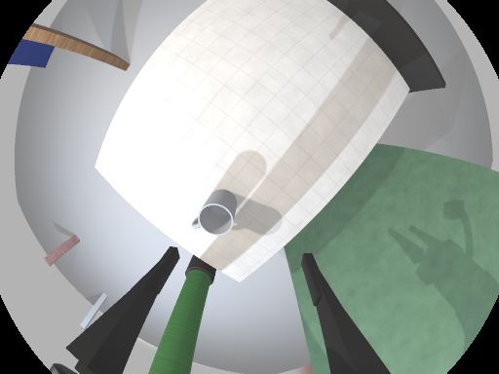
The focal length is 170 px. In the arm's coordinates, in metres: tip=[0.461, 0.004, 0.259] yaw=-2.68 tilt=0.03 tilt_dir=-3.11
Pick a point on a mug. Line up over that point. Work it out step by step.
Mug: pixel (216, 214)
Spot straight below the gripper: (247, 173)
Gap right in the picture: about -0.072 m
Gap up in the picture: about -0.099 m
Picture right, in the arm's axes = (cos(yaw), sin(yaw)) = (cos(-2.68), sin(-2.68)) = (-0.895, -0.445)
Picture up, in the arm's axes = (-sin(yaw), cos(yaw)) = (0.445, -0.895)
Move = gap right * picture right + gap up * picture up = -0.072 * (-0.895, -0.445) + (-0.099) * (0.445, -0.895) = (0.020, 0.121) m
New position = tip + move = (0.461, 0.004) + (0.020, 0.121) = (0.481, 0.125) m
Distance to move = sqrt(0.020^2 + 0.121^2) = 0.123 m
Lined up before moving (within 0.02 m)? 0.123 >= 0.02, so no
